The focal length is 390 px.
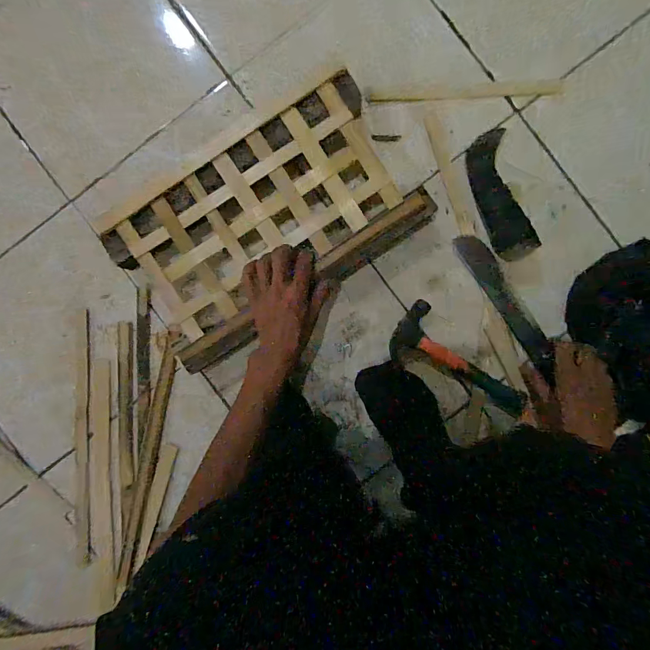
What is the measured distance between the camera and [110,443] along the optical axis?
579 millimetres

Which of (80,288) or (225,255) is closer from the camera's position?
(225,255)

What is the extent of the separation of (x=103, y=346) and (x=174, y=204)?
0.240 meters

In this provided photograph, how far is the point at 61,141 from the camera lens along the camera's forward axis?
0.625 meters

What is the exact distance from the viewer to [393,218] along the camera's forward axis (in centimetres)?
52.4

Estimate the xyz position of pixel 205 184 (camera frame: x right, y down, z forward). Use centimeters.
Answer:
(-15.9, -18.7, 52.2)

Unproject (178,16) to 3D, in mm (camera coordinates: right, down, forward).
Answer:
(-214, -453, 574)

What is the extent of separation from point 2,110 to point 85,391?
16.99 inches

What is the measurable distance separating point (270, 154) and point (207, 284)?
0.192 metres

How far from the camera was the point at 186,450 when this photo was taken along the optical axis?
0.583 meters

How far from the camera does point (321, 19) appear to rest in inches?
22.62

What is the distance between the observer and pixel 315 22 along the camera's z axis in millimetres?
575

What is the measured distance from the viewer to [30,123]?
0.600m

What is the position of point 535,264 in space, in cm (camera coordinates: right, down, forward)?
(29.6, -8.6, 55.2)

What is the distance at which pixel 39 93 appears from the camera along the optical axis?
60.5cm

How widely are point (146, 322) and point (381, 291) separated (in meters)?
0.349

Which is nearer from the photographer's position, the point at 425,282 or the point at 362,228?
the point at 362,228

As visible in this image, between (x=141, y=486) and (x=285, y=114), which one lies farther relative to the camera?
(x=141, y=486)

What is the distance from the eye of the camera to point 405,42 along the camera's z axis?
0.576 m

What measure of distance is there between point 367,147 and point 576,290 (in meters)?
0.357

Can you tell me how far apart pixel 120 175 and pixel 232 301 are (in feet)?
0.867
